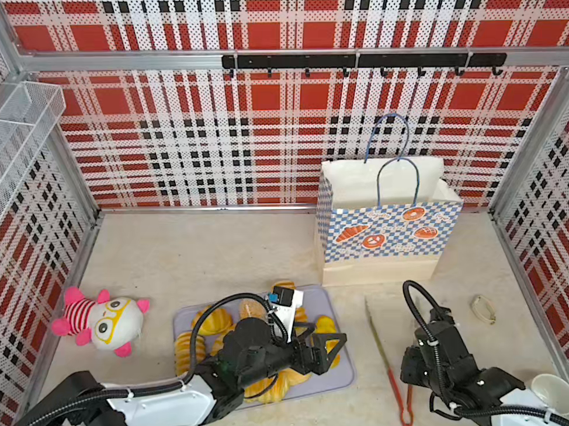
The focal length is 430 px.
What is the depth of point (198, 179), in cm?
121.7
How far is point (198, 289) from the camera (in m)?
1.068
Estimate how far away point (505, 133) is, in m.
1.084
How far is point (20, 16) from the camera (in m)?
0.859
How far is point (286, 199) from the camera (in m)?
1.283
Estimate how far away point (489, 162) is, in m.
1.156
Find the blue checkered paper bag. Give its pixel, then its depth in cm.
(385, 215), 88.8 cm
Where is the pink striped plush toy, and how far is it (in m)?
(106, 321), 0.917 m
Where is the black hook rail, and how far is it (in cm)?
(306, 62), 89.9 cm
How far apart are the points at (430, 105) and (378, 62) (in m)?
0.209
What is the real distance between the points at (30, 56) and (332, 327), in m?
0.865
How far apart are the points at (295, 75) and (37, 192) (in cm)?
66.6
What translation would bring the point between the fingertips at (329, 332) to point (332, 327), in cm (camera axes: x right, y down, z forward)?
2.9, 2.1, 17.3
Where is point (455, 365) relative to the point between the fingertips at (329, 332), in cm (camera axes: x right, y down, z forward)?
17.3, 2.1, -15.3
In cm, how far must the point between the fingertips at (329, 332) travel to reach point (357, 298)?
24.3
